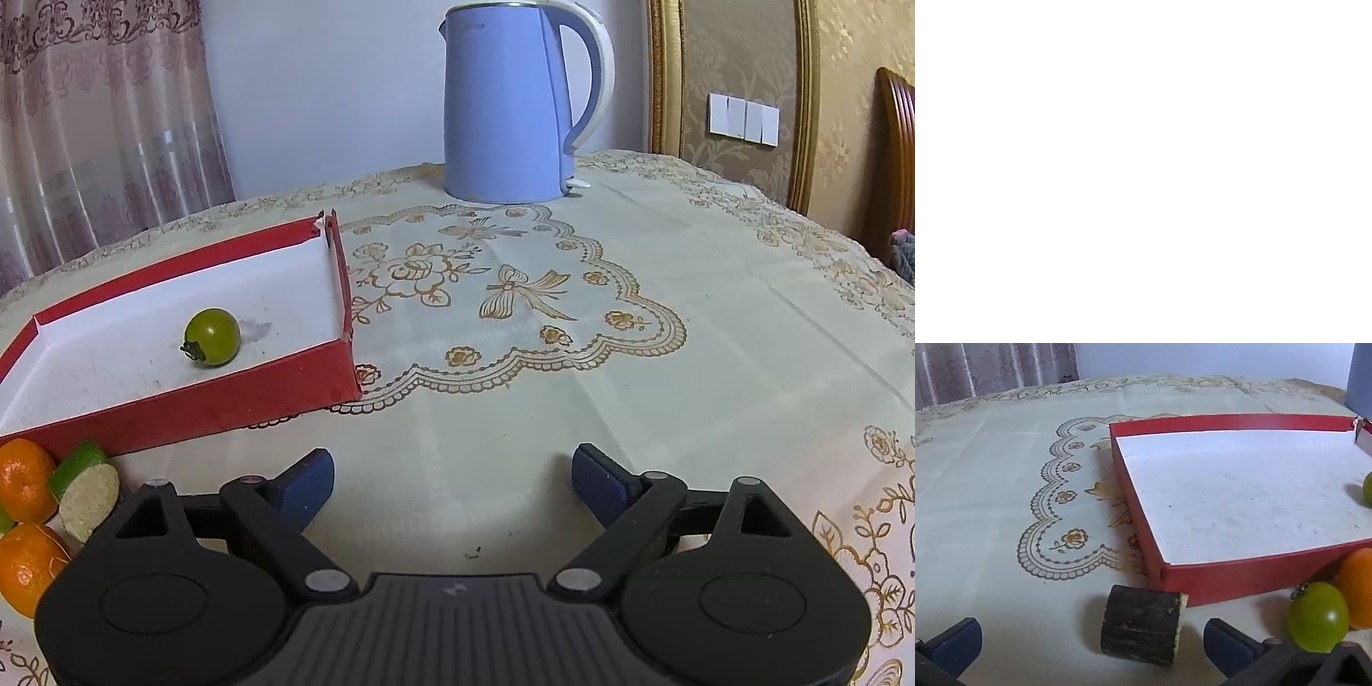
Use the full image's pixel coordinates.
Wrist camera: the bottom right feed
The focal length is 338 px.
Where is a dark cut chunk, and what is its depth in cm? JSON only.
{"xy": [1142, 632], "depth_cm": 13.5}
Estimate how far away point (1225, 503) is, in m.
0.238
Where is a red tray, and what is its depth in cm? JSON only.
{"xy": [1260, 569], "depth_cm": 15.2}
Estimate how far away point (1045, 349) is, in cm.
111.4
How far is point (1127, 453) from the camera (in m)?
0.300
